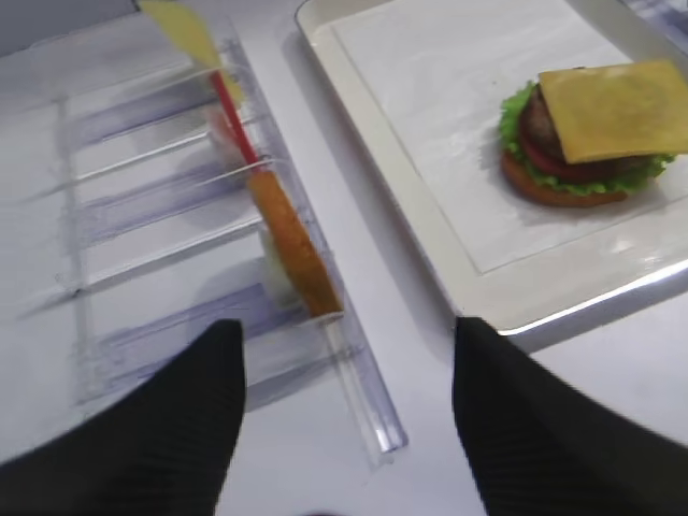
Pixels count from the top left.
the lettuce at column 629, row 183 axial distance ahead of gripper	228 mm
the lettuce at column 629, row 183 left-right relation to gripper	right
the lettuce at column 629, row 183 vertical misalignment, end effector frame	down 25 mm
